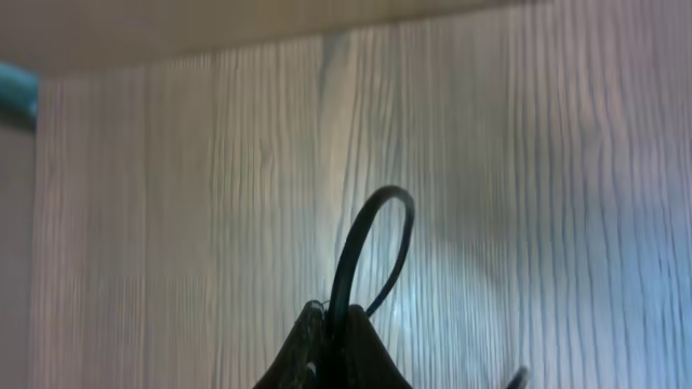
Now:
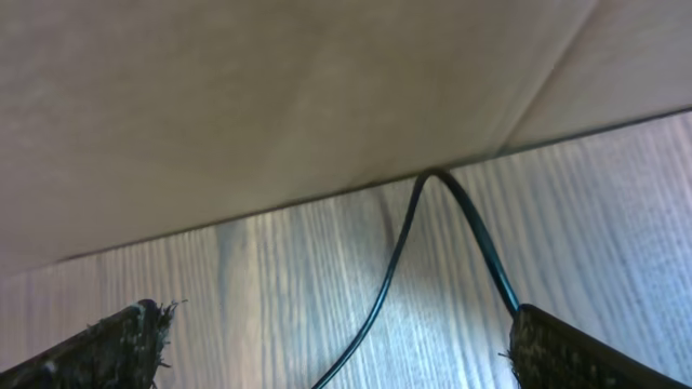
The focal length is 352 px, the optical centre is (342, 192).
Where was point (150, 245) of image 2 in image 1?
[262, 50]
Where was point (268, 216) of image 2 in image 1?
[371, 31]
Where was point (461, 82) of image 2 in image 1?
out of view
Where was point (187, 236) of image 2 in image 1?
[296, 44]
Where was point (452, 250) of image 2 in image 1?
[523, 68]
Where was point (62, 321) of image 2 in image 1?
[176, 106]
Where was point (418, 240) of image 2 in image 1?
[496, 59]
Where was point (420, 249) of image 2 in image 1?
[496, 65]
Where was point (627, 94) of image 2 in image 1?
out of view
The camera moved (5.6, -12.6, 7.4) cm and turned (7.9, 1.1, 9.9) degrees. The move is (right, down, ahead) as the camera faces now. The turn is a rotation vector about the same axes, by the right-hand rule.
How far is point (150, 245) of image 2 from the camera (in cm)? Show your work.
Same point in image 1: (262, 50)
Lens distortion: small
With the camera's turn undone = (262, 50) rotated by (-7.9, -1.1, -9.9) degrees = (240, 119)
Disparity in y = 119 − 245 = -126 px
Pixels from centre = 119 − 192 = -73 px
Depth = (focal length × move down − pixels from centre × move ahead) ÷ disparity = (352 × (-12.6) − (-73) × 7.4) ÷ (-126) = (-4435.2 − (-540.2)) ÷ (-126) = -3895 ÷ (-126) = 30.9 cm
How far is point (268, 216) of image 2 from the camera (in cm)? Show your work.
Same point in image 1: (371, 31)
Lens distortion: small
With the camera's turn undone = (371, 31) rotated by (-7.9, -1.1, -9.9) degrees = (340, 85)
Disparity in y = 85 − 216 = -131 px
Pixels from centre = 85 − 192 = -107 px
Depth = (focal length × move down − pixels from centre × move ahead) ÷ disparity = (352 × (-12.6) − (-107) × 7.4) ÷ (-131) = (-4435.2 − (-791.8)) ÷ (-131) = -3643.4 ÷ (-131) = 27.8 cm
